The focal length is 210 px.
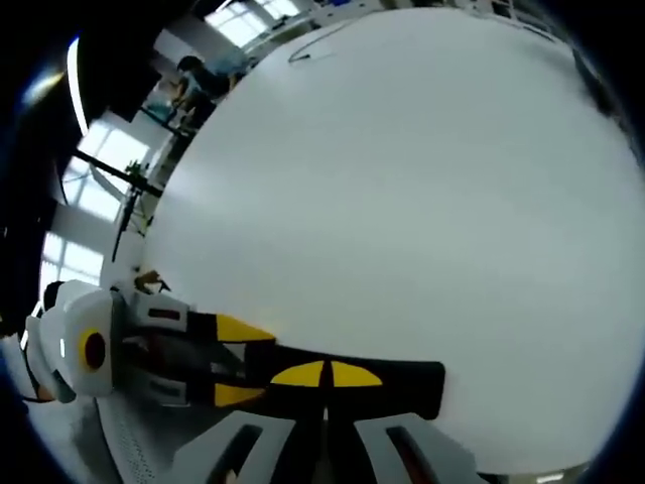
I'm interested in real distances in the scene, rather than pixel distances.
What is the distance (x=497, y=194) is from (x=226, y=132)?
528 millimetres

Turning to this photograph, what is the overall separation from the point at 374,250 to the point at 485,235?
8.2cm

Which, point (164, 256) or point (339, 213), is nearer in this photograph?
point (339, 213)

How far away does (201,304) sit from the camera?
0.788ft

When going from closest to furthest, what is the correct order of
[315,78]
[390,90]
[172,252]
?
1. [390,90]
2. [315,78]
3. [172,252]

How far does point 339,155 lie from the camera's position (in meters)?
0.196

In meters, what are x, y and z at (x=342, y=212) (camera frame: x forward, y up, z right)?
(0.174, 0.039, 0.015)

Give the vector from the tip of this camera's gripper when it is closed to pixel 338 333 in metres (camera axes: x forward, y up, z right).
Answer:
(0.018, 0.003, -0.002)

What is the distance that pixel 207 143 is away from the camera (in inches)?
18.21

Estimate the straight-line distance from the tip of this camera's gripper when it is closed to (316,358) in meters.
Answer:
0.030

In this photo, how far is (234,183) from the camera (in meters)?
0.284

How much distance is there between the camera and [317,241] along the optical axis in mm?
178

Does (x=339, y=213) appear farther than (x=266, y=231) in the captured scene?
No

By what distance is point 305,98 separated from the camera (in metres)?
0.274

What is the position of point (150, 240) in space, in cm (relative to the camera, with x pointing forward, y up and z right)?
(48.6, 5.7, -52.5)

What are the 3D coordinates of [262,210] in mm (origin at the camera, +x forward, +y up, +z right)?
(227, 55, -69)

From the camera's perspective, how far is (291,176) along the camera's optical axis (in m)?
0.220

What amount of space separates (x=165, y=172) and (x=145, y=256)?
68.83 inches

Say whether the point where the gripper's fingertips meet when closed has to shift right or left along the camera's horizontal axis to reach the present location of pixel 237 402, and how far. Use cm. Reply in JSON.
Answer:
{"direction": "left", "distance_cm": 7.8}

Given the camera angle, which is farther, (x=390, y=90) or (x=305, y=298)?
(x=390, y=90)

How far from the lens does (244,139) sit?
325mm

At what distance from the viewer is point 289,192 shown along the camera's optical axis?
0.214 meters

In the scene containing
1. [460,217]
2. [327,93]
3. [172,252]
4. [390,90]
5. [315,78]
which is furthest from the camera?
[172,252]

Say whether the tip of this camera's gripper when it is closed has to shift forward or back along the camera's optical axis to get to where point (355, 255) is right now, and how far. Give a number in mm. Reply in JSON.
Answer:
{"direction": "forward", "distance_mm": 30}

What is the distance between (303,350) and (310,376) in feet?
0.215

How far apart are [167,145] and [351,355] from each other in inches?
88.47

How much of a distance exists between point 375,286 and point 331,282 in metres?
0.035
